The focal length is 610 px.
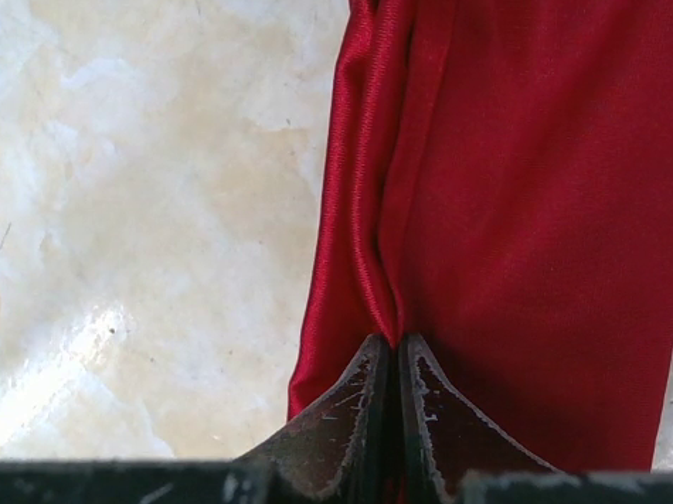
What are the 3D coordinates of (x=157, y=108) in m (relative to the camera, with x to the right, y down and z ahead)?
(-0.050, -0.041, 0.182)

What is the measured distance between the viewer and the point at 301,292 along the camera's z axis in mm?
166

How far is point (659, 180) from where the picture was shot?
0.12m

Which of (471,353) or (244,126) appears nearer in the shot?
(471,353)

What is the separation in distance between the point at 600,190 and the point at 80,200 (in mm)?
149

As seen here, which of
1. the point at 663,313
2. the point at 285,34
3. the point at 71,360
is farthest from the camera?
the point at 71,360

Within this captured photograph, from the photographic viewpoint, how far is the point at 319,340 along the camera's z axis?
0.494ft

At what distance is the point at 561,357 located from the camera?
0.435ft

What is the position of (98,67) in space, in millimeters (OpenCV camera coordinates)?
(-69, -54, 190)

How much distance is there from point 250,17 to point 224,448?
0.12 metres

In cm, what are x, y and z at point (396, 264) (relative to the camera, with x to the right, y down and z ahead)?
(1.5, 0.3, 14.6)

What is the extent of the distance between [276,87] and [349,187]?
4.1cm

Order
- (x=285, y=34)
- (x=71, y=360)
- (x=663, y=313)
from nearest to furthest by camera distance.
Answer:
1. (x=663, y=313)
2. (x=285, y=34)
3. (x=71, y=360)

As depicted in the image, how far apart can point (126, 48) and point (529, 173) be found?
12.2cm

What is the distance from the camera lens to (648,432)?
12.9 centimetres

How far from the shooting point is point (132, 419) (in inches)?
7.40

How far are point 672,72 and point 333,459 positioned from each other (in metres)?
0.11

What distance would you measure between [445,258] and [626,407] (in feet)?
0.17

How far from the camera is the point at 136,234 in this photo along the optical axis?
18.6 cm

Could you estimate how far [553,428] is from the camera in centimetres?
13.5

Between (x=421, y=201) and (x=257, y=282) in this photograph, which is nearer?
(x=421, y=201)

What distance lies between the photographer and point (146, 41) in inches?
7.20
